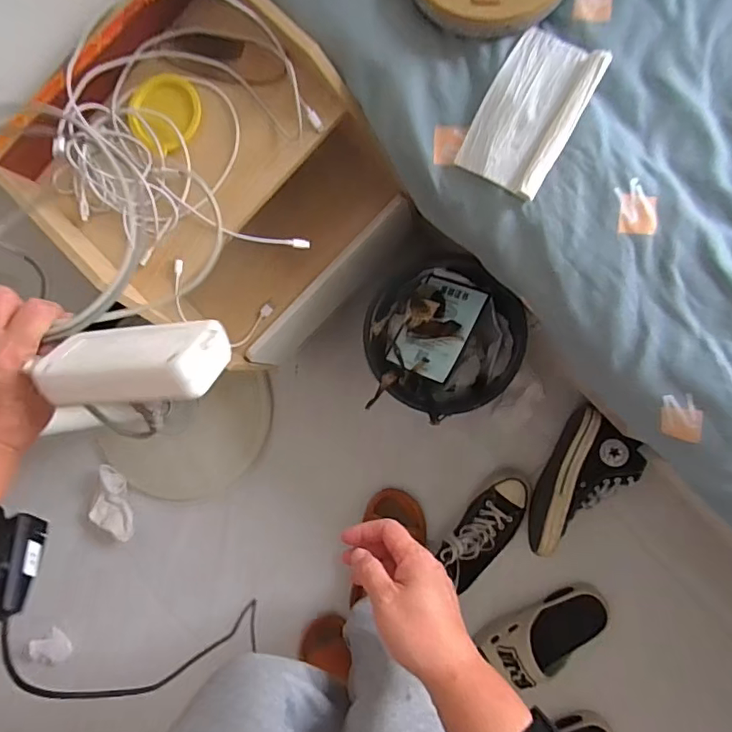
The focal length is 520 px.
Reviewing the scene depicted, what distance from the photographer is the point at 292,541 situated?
3.514ft

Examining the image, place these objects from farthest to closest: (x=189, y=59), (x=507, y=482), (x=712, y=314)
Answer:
(x=507, y=482)
(x=189, y=59)
(x=712, y=314)

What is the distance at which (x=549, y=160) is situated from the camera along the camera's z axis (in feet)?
1.759

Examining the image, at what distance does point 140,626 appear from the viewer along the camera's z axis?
1.104 meters

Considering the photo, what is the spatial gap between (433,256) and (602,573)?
0.777 m

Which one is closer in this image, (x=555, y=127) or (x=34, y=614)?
(x=555, y=127)

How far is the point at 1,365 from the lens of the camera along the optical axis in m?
0.369

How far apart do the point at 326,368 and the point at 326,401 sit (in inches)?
2.57

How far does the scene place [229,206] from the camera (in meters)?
0.634

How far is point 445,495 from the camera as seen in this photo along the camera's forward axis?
1.014 meters

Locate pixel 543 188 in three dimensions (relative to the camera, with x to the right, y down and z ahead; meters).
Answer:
(0.184, -0.184, 0.543)

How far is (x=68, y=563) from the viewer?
3.609 feet

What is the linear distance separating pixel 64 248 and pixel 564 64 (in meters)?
0.573

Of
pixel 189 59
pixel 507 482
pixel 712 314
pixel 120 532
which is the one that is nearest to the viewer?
pixel 712 314

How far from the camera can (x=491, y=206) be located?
56.2 cm

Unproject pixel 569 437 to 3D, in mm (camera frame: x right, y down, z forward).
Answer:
(364, 128, 937)

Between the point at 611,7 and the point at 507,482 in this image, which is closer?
the point at 611,7

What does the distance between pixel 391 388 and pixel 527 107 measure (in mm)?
408

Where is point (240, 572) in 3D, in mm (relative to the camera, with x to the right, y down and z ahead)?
(-256, 422, 1071)

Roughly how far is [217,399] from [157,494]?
230 millimetres

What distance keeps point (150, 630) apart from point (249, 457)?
430mm

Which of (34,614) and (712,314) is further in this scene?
(34,614)

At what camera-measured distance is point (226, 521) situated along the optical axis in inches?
42.39
